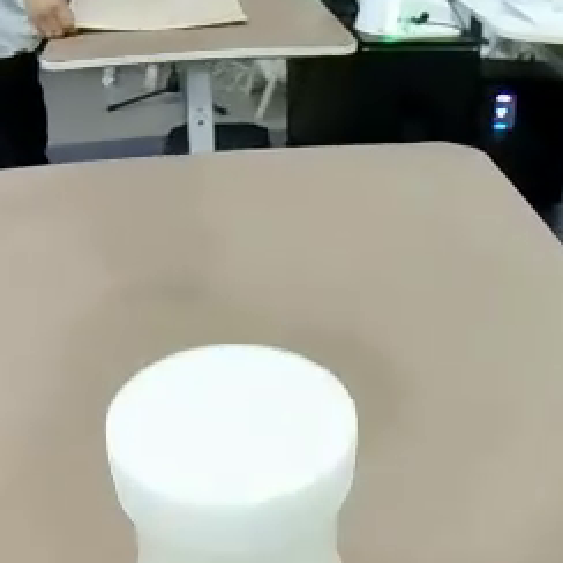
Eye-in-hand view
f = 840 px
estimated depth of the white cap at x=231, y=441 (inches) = 6.3
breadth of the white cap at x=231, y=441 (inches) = 1.9
